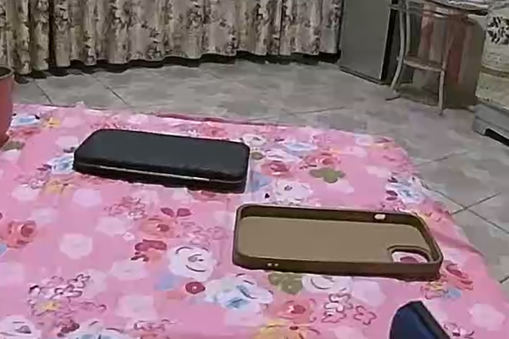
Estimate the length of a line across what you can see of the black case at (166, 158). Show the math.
Real span ~ 15.4 cm
Endpoints: (77, 149), (248, 168)
Apparent span = sqrt((248 - 77)**2 + (168 - 149)**2) = 172 px
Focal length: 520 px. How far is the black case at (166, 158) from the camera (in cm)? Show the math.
Depth = focal length * real span / apparent span = 520 * 15.4 / 172 = 46.6 cm
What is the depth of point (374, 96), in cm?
249.8
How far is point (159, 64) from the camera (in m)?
2.819
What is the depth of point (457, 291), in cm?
30.4
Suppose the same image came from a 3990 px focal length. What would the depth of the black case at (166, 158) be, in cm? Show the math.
Depth = focal length * real span / apparent span = 3990 * 15.4 / 172 = 357.2 cm
